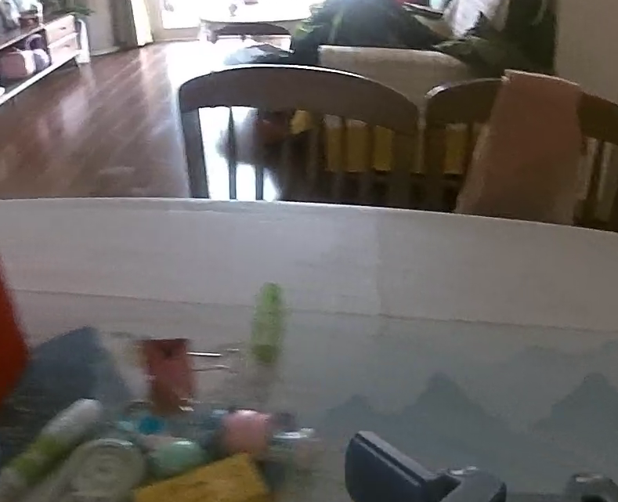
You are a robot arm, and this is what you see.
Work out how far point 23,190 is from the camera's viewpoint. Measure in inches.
96.5 in
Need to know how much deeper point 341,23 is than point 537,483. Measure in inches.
68.7 in
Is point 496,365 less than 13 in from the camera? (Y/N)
N
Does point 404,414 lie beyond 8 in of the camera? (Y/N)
Y
